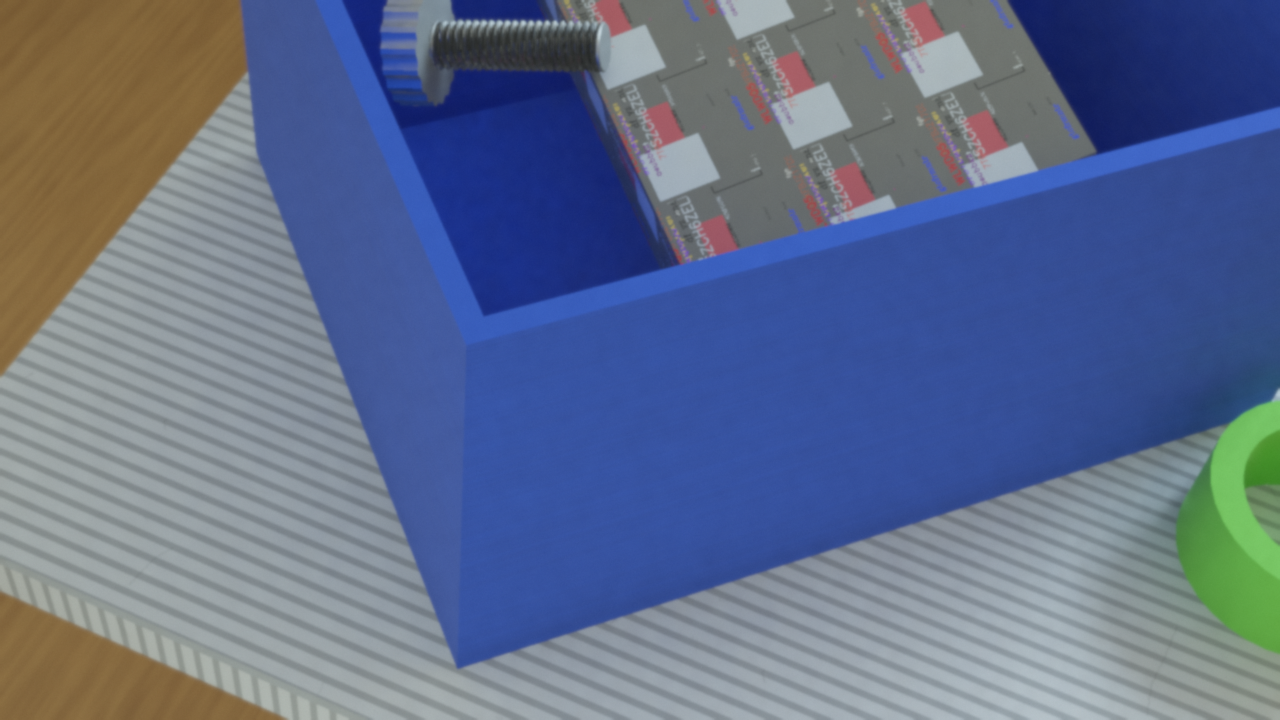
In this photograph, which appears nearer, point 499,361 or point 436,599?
point 499,361

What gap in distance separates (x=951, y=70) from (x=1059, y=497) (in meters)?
0.225

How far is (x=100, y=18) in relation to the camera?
1961 millimetres

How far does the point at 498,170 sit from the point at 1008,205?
0.342 metres

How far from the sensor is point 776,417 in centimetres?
72.4

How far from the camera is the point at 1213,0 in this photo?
0.844m

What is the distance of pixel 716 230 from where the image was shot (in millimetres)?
717

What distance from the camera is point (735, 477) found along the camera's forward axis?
2.458ft

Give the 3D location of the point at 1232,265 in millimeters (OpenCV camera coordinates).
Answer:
(238, -38, 773)

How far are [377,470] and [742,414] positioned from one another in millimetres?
200

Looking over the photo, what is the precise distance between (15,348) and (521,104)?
0.892 m

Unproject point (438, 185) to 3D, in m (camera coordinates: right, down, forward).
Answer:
(-0.098, -0.085, 0.937)

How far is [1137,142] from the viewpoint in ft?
3.044

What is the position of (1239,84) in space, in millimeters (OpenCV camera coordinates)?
(263, -121, 843)

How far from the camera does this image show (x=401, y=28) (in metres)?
0.735

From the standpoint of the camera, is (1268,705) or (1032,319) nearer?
(1032,319)

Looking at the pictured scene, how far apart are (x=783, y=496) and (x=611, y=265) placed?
18.6cm

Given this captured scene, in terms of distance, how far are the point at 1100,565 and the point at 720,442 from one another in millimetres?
218

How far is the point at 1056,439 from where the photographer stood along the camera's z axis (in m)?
0.837

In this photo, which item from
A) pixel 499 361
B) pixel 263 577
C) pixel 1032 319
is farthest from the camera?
pixel 263 577

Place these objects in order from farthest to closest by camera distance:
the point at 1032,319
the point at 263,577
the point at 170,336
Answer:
the point at 170,336, the point at 263,577, the point at 1032,319

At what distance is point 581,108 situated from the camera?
3.204ft

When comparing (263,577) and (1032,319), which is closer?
(1032,319)
